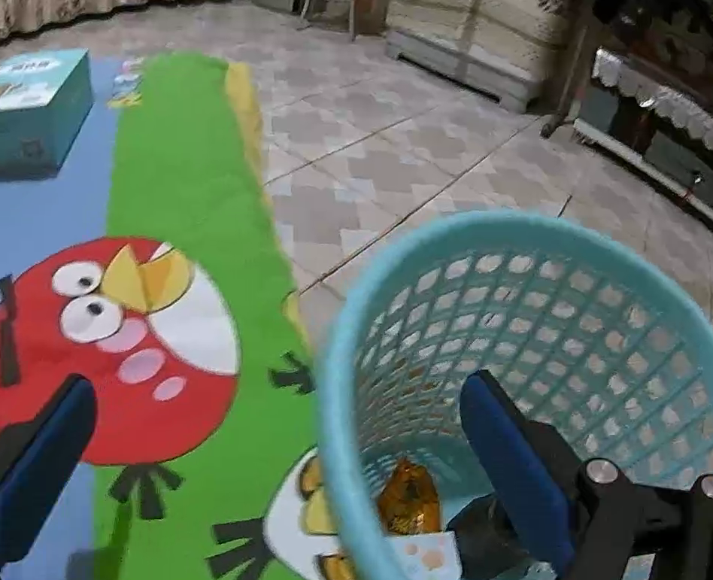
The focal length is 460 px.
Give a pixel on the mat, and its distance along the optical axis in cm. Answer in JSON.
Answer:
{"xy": [192, 169], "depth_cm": 26.0}

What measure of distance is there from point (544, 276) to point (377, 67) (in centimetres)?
185.0

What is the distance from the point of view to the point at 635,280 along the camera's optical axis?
0.847ft

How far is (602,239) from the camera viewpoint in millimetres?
260

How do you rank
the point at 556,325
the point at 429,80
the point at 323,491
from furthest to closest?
the point at 429,80 > the point at 556,325 > the point at 323,491

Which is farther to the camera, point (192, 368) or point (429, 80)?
point (429, 80)

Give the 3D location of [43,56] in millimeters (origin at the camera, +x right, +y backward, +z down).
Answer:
(-227, -253, -172)

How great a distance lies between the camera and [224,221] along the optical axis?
0.766ft

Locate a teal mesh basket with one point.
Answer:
(561, 290)

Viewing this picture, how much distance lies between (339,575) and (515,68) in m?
1.960

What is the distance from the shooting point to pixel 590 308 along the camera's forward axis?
11.07 inches

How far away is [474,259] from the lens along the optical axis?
25.7 centimetres

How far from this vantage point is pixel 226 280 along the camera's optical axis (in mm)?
205

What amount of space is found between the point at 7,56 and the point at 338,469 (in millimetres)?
2340

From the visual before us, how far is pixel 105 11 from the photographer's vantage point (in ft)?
6.349

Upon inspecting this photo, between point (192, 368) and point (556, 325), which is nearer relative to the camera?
point (192, 368)

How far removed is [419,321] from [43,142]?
249mm

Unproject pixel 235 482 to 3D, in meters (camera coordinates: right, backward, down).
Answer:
(-0.038, -0.143, 0.066)

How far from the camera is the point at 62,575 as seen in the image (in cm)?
10.1
